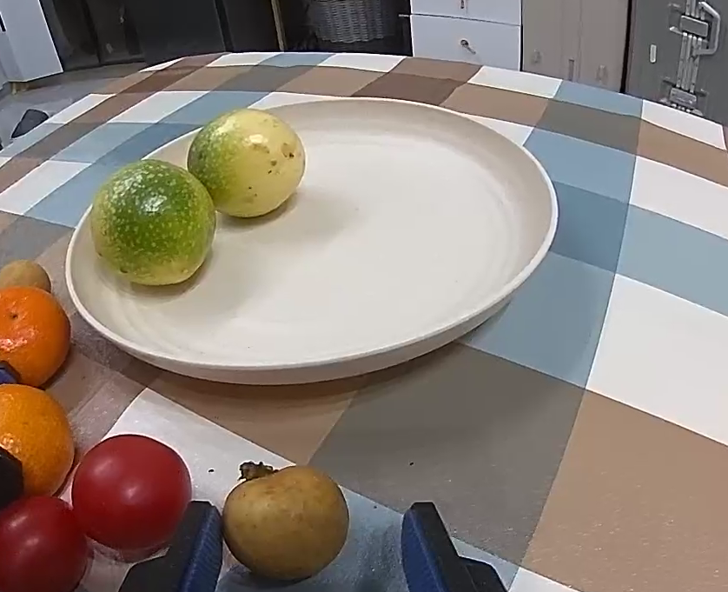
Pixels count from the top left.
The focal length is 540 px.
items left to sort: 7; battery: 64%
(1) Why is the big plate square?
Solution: It isn't square; it's round.
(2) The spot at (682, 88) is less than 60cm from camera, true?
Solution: Nope.
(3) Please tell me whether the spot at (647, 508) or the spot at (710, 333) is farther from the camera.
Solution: The spot at (710, 333).
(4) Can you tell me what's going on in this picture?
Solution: A gripper is reaching over a table with a checked cloth, where two green-yellow fruits sit on a plate and other round produce lies nearby.
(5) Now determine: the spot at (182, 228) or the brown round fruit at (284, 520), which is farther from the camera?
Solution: The spot at (182, 228).
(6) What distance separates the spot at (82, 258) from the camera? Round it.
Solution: About 21cm.
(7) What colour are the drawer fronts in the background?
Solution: White
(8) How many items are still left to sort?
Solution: 7 items
